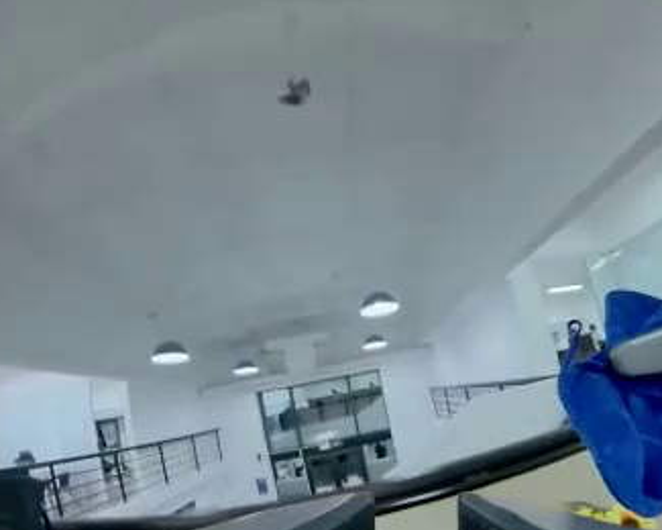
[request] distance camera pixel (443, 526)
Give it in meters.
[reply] 0.391
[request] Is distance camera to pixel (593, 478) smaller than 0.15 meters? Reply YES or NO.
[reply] NO.
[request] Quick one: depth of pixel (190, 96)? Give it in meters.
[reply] 2.470
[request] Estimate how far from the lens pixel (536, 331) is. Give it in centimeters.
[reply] 283.0
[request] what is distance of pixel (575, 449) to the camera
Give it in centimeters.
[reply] 41.7
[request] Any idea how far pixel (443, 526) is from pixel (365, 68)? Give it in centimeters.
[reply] 289.9
